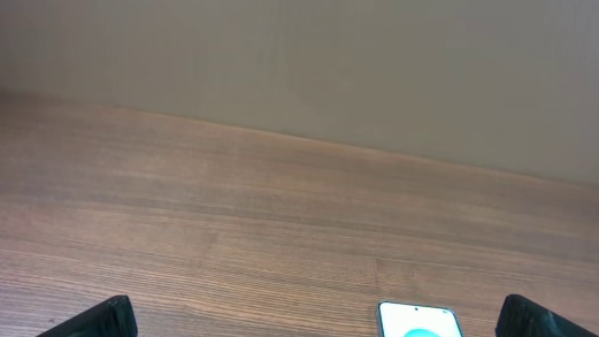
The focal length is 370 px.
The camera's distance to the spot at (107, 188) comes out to 420 millimetres.
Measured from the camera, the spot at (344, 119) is 614 millimetres away.
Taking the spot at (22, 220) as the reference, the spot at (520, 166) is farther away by 273 millimetres.
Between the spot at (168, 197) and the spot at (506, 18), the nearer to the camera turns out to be the spot at (168, 197).
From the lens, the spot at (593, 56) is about 540 millimetres away.
